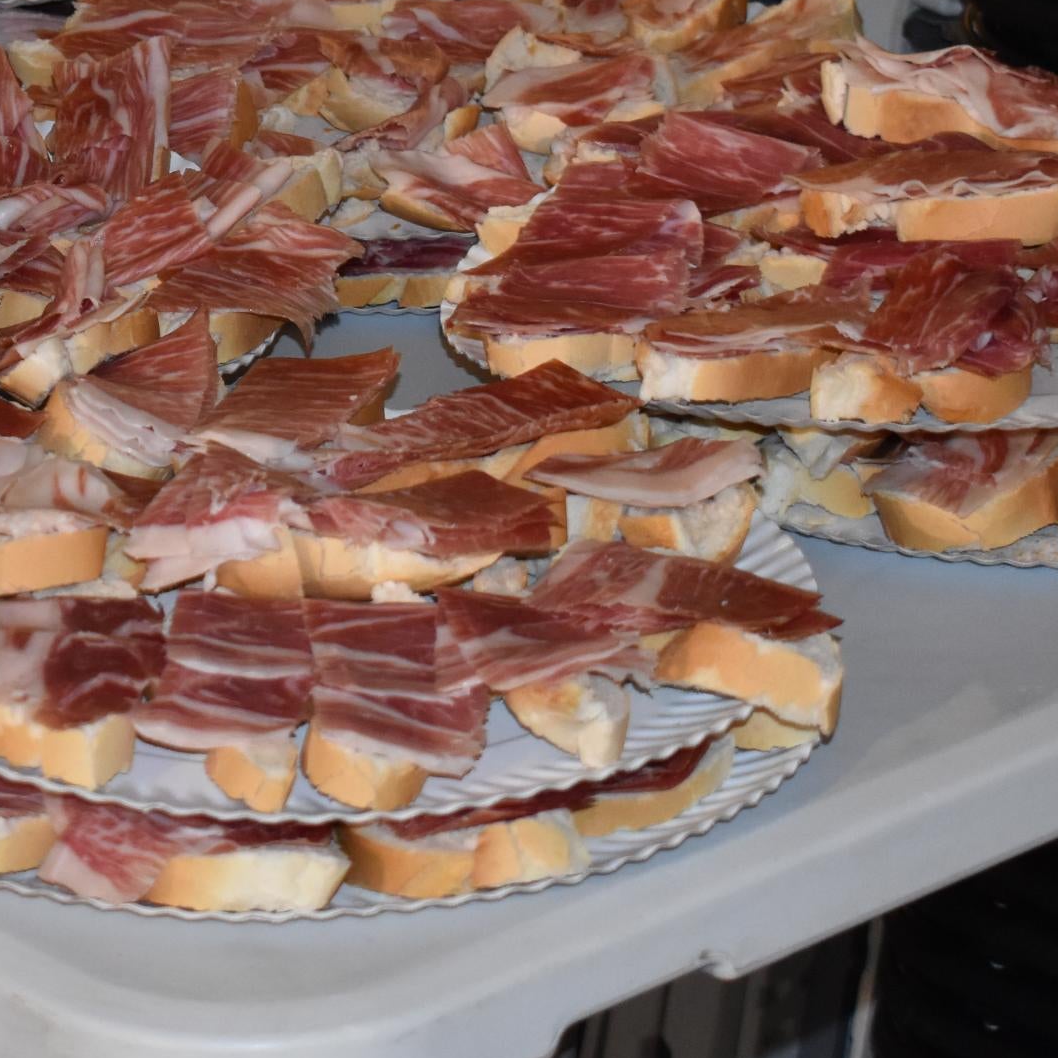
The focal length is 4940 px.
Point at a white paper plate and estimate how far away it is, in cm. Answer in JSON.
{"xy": [184, 773], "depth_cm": 143.1}
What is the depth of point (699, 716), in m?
1.447
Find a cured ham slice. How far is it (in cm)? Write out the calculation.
Location: (475, 428)
Endpoints: (319, 467), (625, 395)
Size in pixels = √((625 − 319)² + (467 − 395)²) = 314 px
Physical size ≈ 9.9 cm
Depth = focal length × physical size ÷ size in pixels = 4940 × 9.9 ÷ 314 = 155.8 cm
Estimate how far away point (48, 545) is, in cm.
148.8
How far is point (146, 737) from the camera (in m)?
1.432
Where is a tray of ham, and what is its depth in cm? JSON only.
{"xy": [151, 836], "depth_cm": 141.5}
